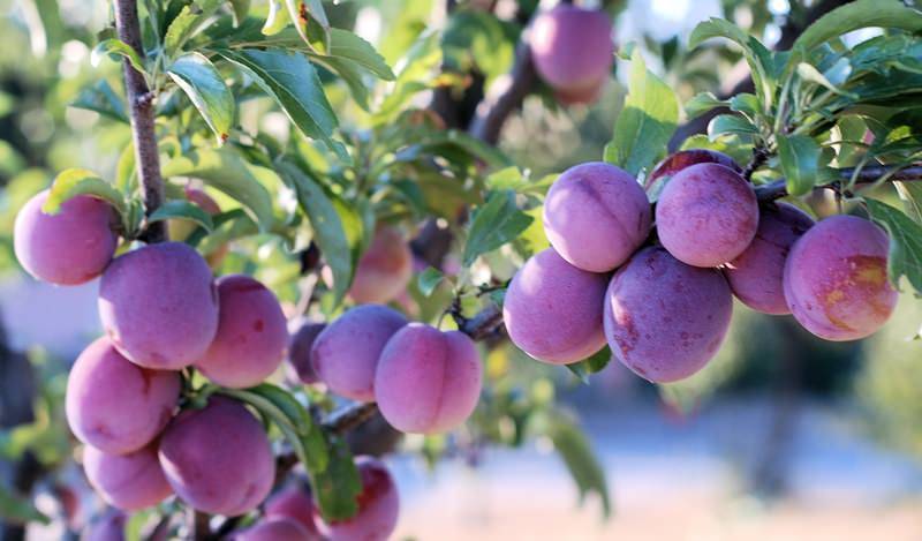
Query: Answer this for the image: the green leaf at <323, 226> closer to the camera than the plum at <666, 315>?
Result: No
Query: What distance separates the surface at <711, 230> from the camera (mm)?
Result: 484 mm
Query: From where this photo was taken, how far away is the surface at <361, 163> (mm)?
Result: 726 mm
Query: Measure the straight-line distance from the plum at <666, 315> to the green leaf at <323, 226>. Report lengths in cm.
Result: 19.7 cm
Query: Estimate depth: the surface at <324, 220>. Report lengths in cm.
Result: 64.5 cm
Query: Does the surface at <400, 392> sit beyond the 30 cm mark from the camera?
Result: Yes
